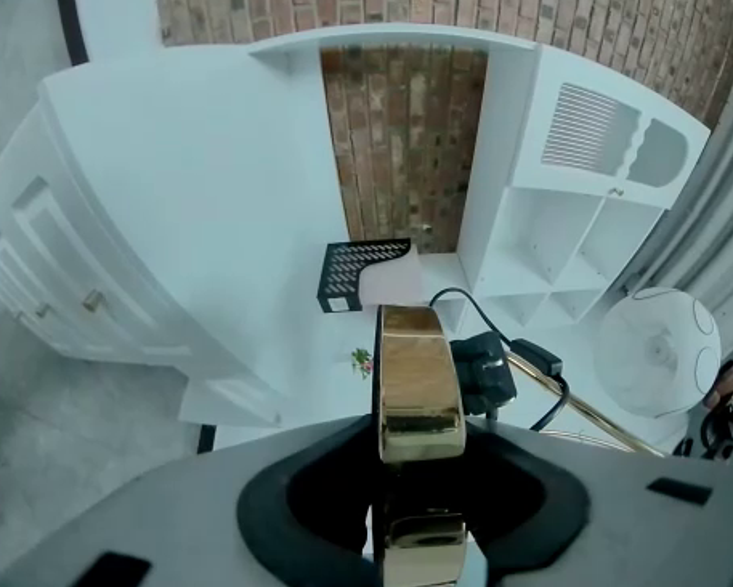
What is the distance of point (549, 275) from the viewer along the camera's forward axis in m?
0.752

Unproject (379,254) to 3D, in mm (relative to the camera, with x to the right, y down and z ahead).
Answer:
(44, -140, 855)

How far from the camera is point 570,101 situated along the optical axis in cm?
30.2

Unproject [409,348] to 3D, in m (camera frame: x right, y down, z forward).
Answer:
(0.018, 0.024, 0.101)

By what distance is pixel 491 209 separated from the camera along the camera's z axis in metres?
0.573

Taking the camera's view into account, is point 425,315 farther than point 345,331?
No

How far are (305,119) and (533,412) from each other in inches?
54.93

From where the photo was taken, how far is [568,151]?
1.247 feet

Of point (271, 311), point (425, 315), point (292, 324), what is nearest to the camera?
point (425, 315)

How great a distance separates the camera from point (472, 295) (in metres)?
0.787

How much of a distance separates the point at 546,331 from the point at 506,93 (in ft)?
3.869

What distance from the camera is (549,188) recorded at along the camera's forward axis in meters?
0.447

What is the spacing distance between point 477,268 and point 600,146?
49.4cm

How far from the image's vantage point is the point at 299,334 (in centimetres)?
61.2

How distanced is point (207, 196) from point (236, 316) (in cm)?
17.7

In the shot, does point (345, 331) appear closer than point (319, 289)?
No

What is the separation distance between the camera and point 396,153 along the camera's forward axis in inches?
28.91

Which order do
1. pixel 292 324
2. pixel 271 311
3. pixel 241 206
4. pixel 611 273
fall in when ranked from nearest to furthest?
pixel 241 206 < pixel 271 311 < pixel 292 324 < pixel 611 273

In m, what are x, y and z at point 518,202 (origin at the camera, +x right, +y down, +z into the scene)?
(0.552, -0.345, 0.753)

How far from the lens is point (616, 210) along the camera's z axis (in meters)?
0.617

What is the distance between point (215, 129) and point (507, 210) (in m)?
0.897

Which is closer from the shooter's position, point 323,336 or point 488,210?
point 488,210

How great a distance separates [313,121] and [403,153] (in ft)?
0.992
